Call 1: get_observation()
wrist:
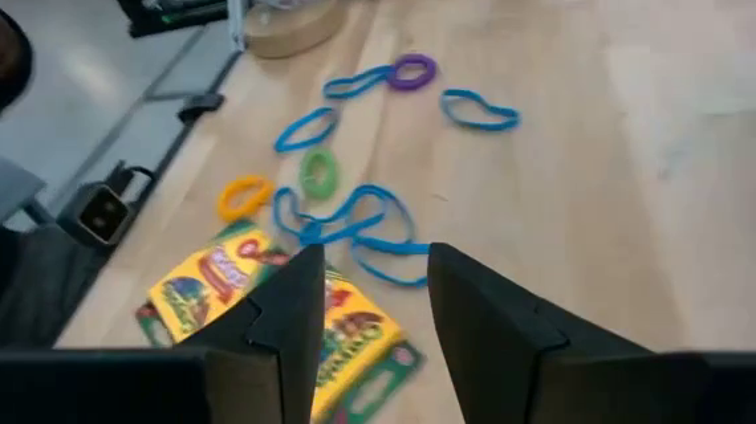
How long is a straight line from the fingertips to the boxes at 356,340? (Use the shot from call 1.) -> From the fingertips, the distance to the boxes at 356,340 comes to 6.6 inches.
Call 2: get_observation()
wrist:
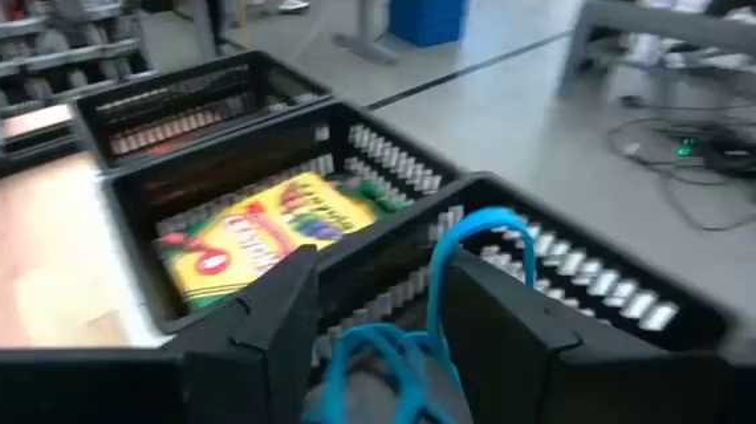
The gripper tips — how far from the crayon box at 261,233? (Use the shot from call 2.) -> The crayon box at 261,233 is located 5.1 inches from the end effector's fingertips.
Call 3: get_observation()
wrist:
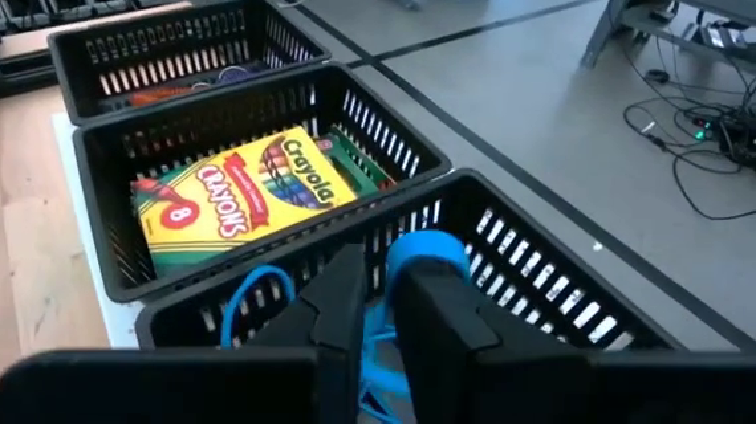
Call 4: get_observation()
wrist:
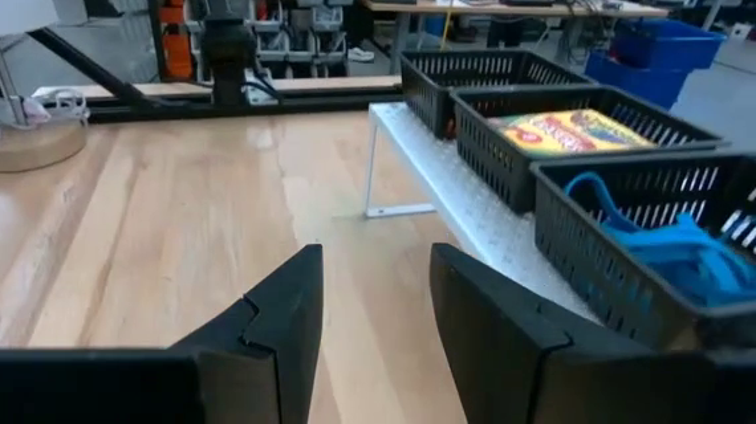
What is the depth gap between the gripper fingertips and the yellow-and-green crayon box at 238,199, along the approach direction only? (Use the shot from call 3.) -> In the gripper's forward direction, the gap from the tips to the yellow-and-green crayon box at 238,199 measures 3.9 inches.
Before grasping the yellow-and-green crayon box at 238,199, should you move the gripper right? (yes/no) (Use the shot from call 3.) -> No.
